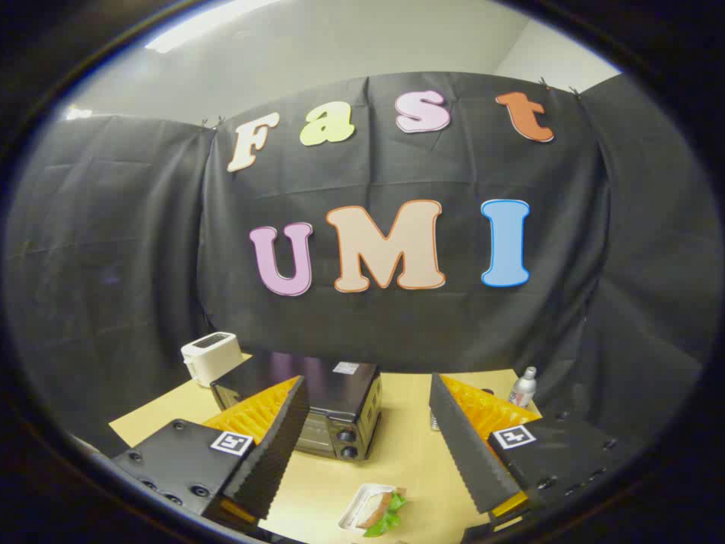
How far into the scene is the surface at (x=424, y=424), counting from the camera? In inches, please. About 20.3 inches.
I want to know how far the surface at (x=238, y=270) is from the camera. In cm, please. Somewhere near 96.4 centimetres.
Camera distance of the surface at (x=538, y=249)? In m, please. Looks like 0.616 metres.
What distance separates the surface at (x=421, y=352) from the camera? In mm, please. Somewhere near 772 millimetres.
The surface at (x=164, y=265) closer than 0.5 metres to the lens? no
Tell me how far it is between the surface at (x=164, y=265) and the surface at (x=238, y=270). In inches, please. Roughly 15.5 inches.
